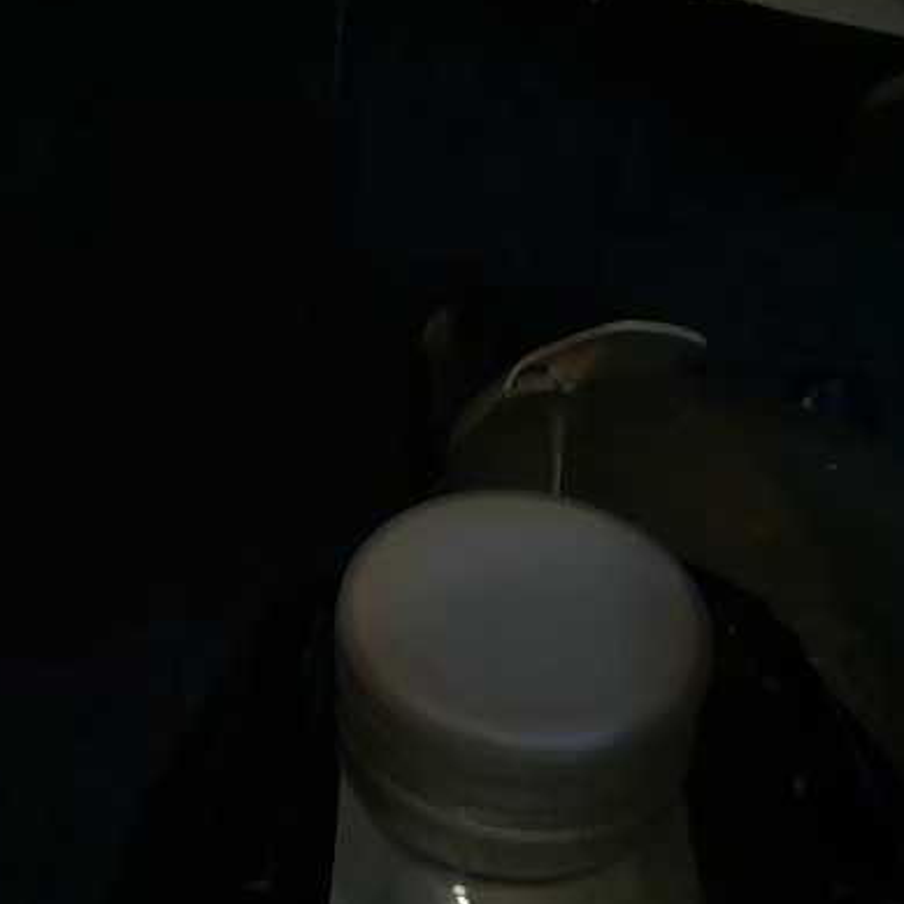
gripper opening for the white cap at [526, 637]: 0.032 m.
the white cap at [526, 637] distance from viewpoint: 0.084 m.
